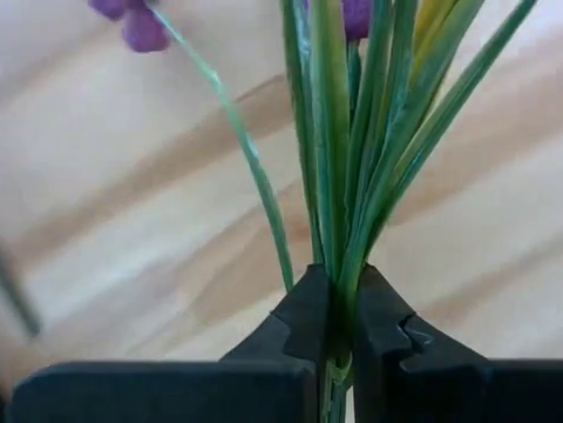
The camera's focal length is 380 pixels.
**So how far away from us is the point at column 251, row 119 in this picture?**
0.176 m

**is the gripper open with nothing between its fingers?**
no, it's holding something

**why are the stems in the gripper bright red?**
the stems aren't red, they're green.

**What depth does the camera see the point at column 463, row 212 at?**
0.180 m

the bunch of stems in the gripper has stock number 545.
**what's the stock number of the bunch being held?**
it's 545

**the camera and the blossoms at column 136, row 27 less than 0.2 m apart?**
yes

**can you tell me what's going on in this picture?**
a dark gripper is pinching a bunch of green stems with bits of purple and yellow, above a blurry surface with light and brown wood-like streaks.

